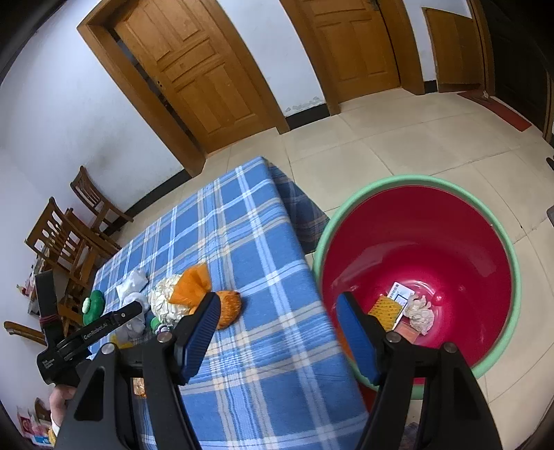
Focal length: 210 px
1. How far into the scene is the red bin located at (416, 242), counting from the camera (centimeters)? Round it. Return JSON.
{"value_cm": 30}
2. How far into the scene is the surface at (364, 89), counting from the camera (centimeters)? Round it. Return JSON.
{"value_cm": 145}
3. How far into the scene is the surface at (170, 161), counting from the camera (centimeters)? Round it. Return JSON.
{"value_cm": 167}
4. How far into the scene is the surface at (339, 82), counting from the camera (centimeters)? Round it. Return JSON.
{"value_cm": 141}
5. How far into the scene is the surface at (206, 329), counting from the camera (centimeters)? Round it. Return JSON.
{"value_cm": 9}
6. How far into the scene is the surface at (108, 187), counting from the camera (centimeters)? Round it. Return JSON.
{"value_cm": 169}
